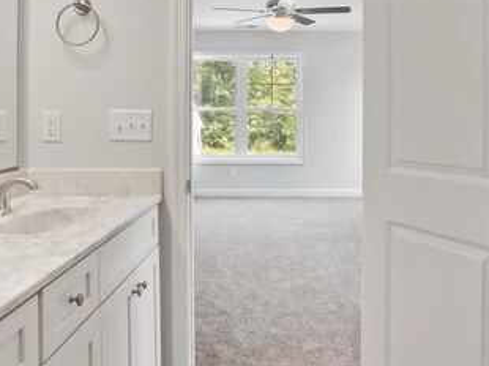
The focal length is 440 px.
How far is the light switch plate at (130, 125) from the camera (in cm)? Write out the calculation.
Edges: (108, 125), (152, 126)
Actual span ≈ 18.3 cm
Apparent span = √((152 − 108)² + (126 − 125)²) = 44 px
Depth = focal length × actual span / apparent span = 440 × 18.3 / 44 = 183.0 cm
